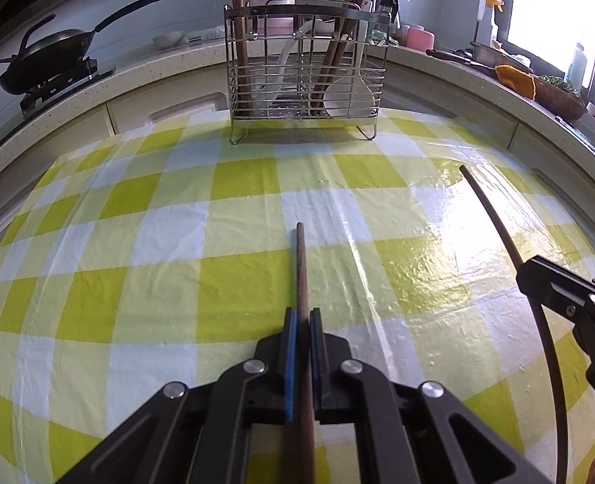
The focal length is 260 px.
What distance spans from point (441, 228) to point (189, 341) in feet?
0.627

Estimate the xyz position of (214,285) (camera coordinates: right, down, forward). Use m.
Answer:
(-0.049, 0.025, 0.145)

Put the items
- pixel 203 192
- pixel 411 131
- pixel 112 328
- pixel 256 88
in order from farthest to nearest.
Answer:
pixel 411 131 > pixel 256 88 > pixel 203 192 > pixel 112 328

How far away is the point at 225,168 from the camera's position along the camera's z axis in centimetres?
22.7

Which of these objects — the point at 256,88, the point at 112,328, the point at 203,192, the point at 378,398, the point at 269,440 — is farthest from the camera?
the point at 256,88

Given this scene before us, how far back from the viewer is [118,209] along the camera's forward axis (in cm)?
19.2

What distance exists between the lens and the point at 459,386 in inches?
4.03

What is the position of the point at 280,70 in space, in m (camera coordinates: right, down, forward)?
(-0.018, -0.178, 0.226)

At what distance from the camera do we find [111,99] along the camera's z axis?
31.4 cm

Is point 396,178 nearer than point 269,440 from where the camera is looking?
No

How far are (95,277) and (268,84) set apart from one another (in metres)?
0.232

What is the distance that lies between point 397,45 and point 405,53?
0.170 m

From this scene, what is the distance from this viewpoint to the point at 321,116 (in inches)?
9.28

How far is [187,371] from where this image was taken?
0.361 ft

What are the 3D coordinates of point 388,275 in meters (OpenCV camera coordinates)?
(0.056, 0.020, 0.151)

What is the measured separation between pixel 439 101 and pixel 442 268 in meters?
0.487

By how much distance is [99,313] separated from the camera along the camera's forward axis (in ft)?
0.415

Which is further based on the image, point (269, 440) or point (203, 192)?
point (203, 192)

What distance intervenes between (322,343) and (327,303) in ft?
0.163

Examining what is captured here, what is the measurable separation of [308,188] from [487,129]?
1.468 ft

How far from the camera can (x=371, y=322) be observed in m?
0.131

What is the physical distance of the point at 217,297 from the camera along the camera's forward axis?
0.140m
